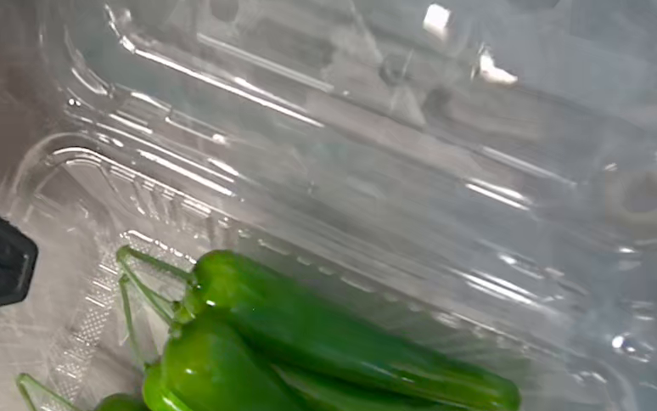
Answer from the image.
Question: How much distance separates the camera from pixel (555,294)?
Answer: 0.213 metres

Question: What's the depth of pixel (144,187) in this frame?
Answer: 0.205 metres

Question: I'd like the distance from the camera to pixel (647,135).
Answer: 0.227 metres

Question: Not the pixel distance, the real one: how far is pixel (316,288) from pixel (647,135)?
Answer: 0.121 metres

Question: Could you tell me how far apart pixel (300,329) and pixel (325,390) really are?
Answer: 0.019 metres

Question: I'd like to know the distance between pixel (589,346) and pixel (555,294).
Answer: 0.019 metres

Question: Pixel (589,346) farther than pixel (325,390) by?
Answer: 0.040 metres

Question: Identify whichever of pixel (300,329) and pixel (316,288) lies farther from the camera.
Answer: pixel (316,288)

